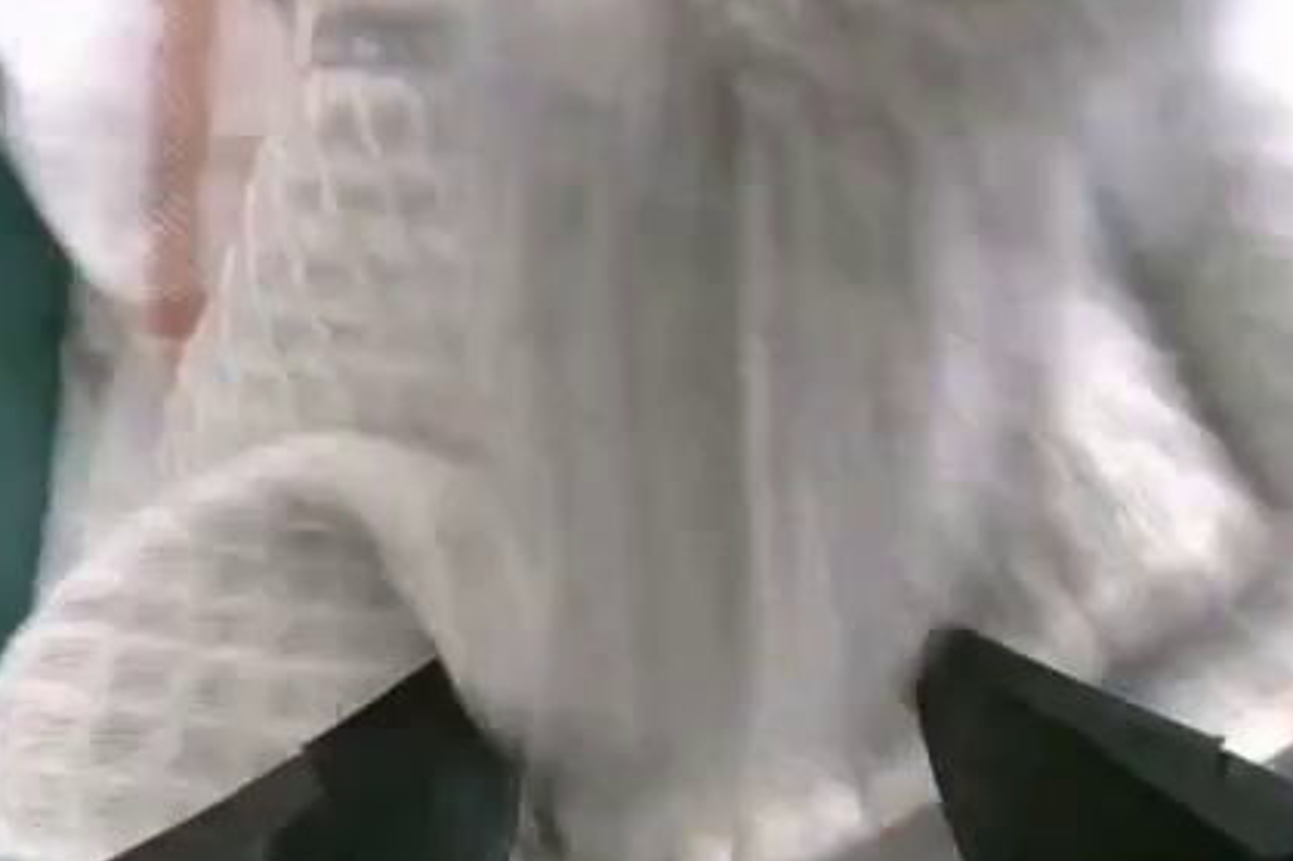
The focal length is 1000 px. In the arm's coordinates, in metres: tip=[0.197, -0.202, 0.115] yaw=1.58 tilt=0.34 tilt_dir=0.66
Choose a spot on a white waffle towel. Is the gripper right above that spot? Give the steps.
White waffle towel: pixel (695, 402)
Where the gripper would land: (749, 666)
Gap right in the picture: about -0.003 m
Gap up in the picture: about 0.025 m
Picture right, in the arm's axes = (cos(yaw), sin(yaw)) = (cos(1.58), sin(1.58)) = (-0.009, 1.000)
Picture up, in the arm's axes = (-sin(yaw), cos(yaw)) = (-1.000, -0.009)
Move = gap right * picture right + gap up * picture up = -0.003 * (-0.009, 1.000) + 0.025 * (-1.000, -0.009) = (-0.025, -0.003) m
New position = tip + move = (0.197, -0.202) + (-0.025, -0.003) = (0.172, -0.205) m
Distance to move = sqrt((-0.025)^2 + (-0.003)^2) = 0.025 m
Lined up (within 0.02 m)? 0.025 >= 0.02, so no
